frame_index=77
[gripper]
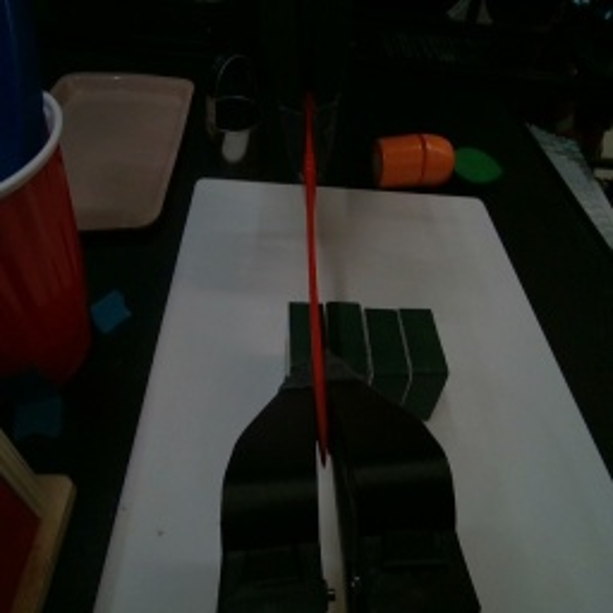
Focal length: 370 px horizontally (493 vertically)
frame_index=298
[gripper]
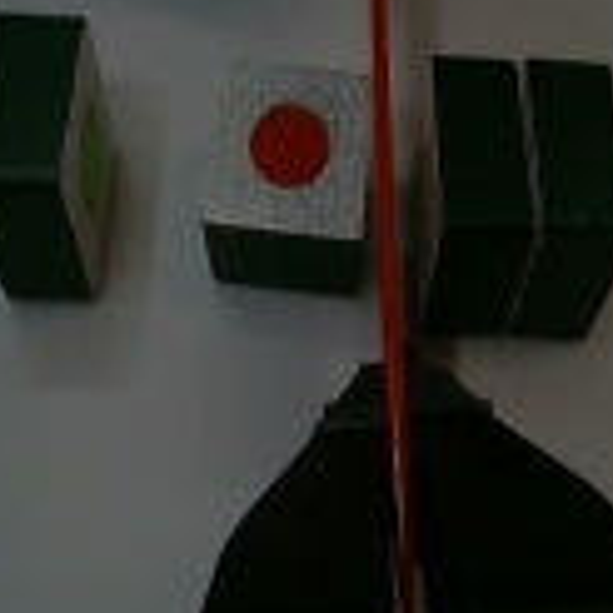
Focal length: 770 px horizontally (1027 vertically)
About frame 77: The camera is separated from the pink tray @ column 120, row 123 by 37.7 cm.
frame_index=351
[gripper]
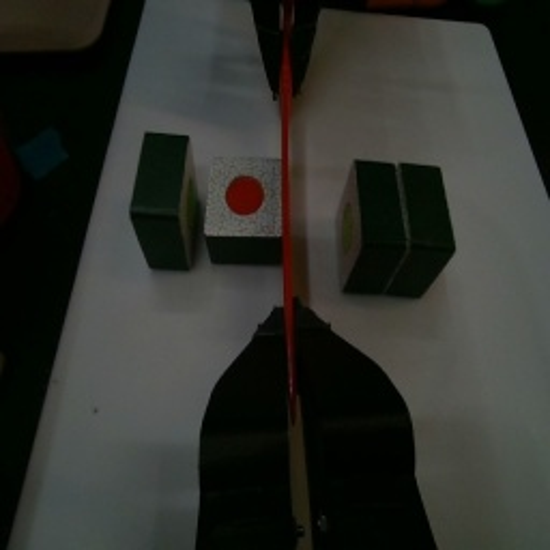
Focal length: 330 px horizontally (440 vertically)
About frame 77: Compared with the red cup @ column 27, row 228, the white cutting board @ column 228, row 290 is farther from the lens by 10.4 cm.
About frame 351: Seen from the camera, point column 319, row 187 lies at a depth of 17.3 cm.
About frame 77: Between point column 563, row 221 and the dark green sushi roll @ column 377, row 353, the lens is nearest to the dark green sushi roll @ column 377, row 353.
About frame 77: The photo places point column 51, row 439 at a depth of 18.5 cm.
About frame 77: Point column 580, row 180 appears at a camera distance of 50.6 cm.
